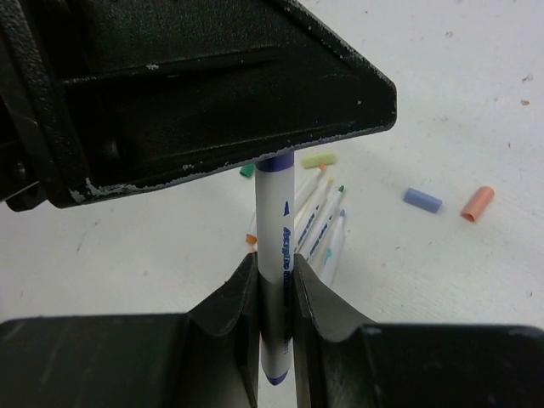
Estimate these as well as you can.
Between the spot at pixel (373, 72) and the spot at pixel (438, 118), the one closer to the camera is the spot at pixel (373, 72).
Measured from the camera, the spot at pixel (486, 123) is 0.308 m away.
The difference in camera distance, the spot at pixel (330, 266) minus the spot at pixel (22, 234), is -0.104 m.
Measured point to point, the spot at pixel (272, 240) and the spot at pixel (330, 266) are 0.191 m apart.
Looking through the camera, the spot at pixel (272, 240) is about 0.116 m away.
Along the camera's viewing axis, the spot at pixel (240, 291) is 0.098 m out.
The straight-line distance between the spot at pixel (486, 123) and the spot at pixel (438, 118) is 0.042 m.
